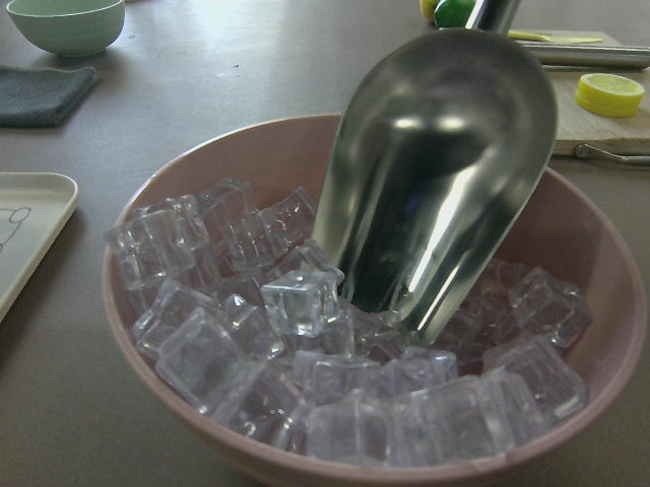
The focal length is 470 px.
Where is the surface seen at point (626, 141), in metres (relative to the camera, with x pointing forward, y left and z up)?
(0.422, -0.269, 0.094)

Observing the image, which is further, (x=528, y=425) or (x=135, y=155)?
(x=135, y=155)

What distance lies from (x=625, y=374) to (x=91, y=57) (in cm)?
64.6

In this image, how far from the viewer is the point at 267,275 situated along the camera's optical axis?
23.9 cm

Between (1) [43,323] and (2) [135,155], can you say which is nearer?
(1) [43,323]

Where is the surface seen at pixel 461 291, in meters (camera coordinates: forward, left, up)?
(0.205, -0.059, -0.020)

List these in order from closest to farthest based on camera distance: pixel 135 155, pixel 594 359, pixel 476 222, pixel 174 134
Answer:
pixel 594 359, pixel 476 222, pixel 135 155, pixel 174 134

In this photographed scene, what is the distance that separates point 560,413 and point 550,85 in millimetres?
124

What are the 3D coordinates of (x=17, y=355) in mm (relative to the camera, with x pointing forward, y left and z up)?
(252, 165, -59)

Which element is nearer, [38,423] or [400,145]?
[400,145]

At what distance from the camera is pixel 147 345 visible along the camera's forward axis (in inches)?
6.07

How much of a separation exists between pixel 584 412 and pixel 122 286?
0.522 feet

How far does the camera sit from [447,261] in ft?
0.659

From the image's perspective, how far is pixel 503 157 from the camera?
0.190m

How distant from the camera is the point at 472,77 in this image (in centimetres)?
19.5

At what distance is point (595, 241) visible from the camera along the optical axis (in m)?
0.204

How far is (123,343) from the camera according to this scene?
5.81 inches

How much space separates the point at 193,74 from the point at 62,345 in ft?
1.280

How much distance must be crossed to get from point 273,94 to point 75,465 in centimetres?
40.8

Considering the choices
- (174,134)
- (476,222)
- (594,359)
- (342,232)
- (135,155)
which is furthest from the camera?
(174,134)

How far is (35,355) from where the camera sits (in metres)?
0.252

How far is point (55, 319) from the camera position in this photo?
0.892 ft

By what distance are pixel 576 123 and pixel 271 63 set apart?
354 millimetres
